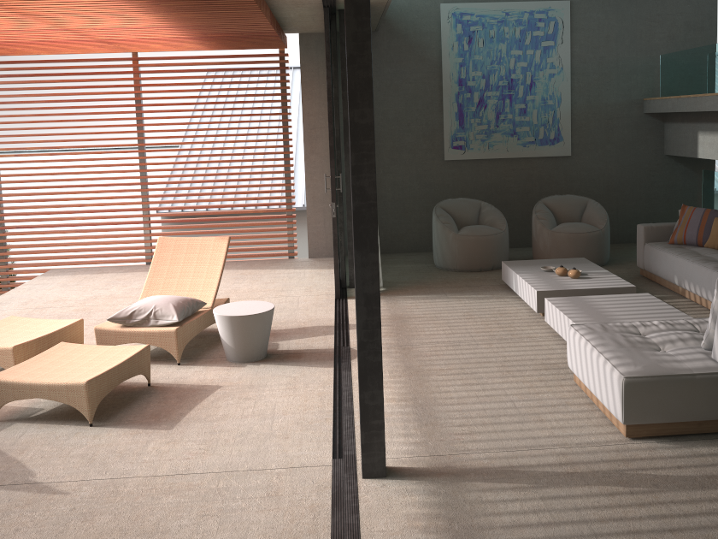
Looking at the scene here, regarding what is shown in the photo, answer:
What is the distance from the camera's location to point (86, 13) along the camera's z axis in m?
6.29

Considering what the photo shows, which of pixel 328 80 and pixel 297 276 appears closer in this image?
pixel 328 80

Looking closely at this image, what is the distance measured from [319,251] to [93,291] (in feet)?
9.56

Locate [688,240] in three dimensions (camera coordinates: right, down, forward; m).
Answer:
(3.38, -0.29, 7.65)

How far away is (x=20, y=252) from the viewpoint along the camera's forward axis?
33.2 feet

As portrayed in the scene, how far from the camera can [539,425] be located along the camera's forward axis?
4457 millimetres

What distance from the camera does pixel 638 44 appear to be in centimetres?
976

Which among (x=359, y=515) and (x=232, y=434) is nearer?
(x=359, y=515)

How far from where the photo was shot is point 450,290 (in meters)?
7.93

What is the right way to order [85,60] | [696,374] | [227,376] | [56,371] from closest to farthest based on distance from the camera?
[696,374] < [56,371] < [227,376] < [85,60]

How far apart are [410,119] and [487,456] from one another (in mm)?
6494

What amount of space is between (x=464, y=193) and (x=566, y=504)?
6861 millimetres

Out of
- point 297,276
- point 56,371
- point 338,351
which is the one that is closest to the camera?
point 56,371

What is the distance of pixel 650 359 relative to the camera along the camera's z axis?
429 centimetres

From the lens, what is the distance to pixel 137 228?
10116mm

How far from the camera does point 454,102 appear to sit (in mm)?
9816

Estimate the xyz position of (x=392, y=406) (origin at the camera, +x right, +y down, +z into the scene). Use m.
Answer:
(0.21, 0.86, 4.85)

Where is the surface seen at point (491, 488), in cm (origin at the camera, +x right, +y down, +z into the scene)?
(65, 106, 375)

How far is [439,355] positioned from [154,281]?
8.65 feet

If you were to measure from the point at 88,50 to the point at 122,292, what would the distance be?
3080mm

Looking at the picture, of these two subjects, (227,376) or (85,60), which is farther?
(85,60)

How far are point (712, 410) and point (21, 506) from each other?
360 cm

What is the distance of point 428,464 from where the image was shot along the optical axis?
4.05 metres
